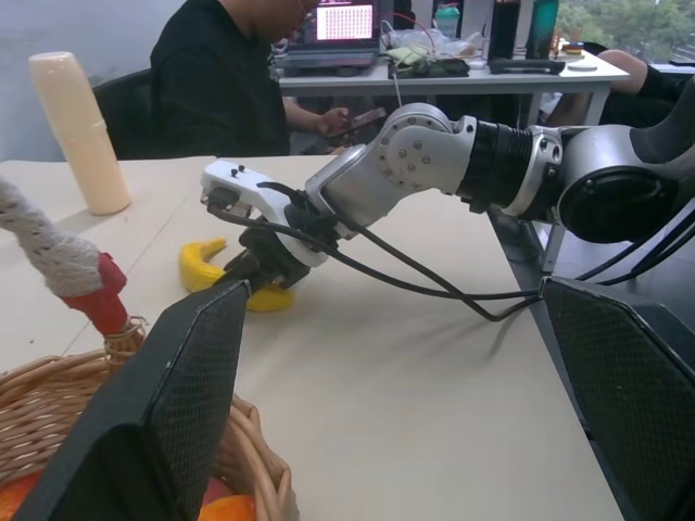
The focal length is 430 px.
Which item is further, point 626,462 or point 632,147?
point 632,147

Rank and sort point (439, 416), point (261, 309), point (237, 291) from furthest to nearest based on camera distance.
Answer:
1. point (261, 309)
2. point (439, 416)
3. point (237, 291)

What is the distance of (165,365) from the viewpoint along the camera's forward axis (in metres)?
0.063

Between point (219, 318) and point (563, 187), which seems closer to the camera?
point (219, 318)

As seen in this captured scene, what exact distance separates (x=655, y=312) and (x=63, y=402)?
0.282 meters

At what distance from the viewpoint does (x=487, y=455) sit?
0.908 feet

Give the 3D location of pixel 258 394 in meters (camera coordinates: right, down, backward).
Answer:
(-0.066, 0.099, -0.320)

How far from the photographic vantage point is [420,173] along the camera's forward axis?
321mm

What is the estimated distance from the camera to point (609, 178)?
0.278 metres

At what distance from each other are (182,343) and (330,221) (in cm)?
28.8

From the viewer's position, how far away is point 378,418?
0.302 meters

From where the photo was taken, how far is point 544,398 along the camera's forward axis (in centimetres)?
31.1

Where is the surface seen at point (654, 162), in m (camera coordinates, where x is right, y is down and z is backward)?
(0.197, -0.064, -0.273)

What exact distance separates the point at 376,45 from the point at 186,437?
1.488 metres

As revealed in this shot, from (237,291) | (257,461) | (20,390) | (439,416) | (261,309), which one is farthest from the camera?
(261,309)

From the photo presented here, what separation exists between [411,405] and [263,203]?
189 mm

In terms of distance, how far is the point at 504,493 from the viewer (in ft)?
0.841

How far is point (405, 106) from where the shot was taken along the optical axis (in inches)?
12.62

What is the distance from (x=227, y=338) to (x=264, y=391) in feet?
0.830

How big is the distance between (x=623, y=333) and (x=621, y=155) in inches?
10.27

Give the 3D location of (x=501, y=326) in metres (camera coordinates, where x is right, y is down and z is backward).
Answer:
(0.132, 0.055, -0.368)

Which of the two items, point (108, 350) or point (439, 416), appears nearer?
point (108, 350)

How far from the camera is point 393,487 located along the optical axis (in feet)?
0.856
